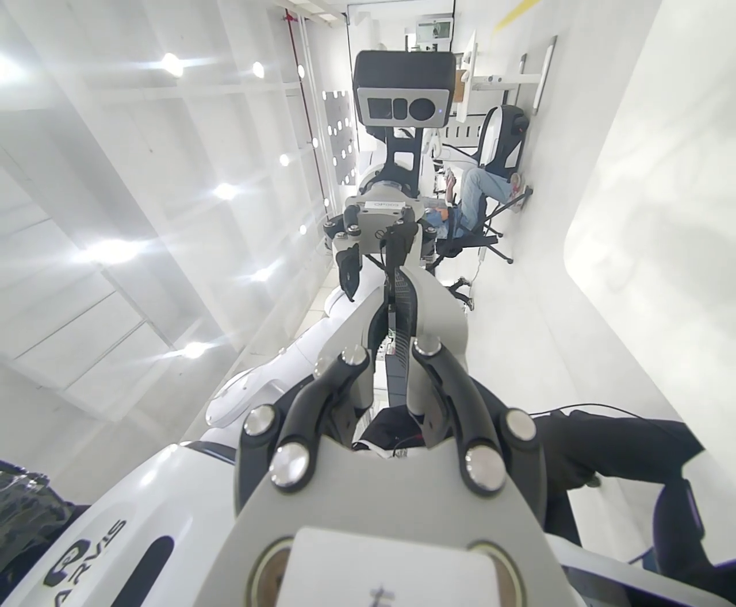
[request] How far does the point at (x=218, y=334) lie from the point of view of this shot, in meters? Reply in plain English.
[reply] From the lens, the point at (x=218, y=334) is about 4.12 metres away.
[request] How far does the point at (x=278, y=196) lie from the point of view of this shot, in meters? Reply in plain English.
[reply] From the lens, the point at (x=278, y=196) is about 5.18 metres away.
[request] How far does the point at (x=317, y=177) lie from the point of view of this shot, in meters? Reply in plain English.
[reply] From the lens, the point at (x=317, y=177) is about 6.53 metres away.
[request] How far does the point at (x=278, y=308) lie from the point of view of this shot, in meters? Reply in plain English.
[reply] From the lens, the point at (x=278, y=308) is about 5.28 metres away.
